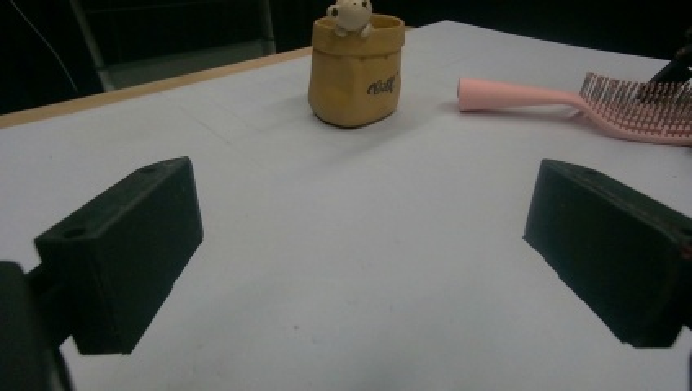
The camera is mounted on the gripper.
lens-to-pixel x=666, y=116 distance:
28.9 centimeters
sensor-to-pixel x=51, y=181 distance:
23.5 centimeters
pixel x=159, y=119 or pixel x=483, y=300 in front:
pixel x=483, y=300
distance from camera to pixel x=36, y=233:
19.4 centimeters
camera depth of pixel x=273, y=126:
30.5 centimeters
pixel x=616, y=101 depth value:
30.6 centimeters
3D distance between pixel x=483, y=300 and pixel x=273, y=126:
21.9 centimeters
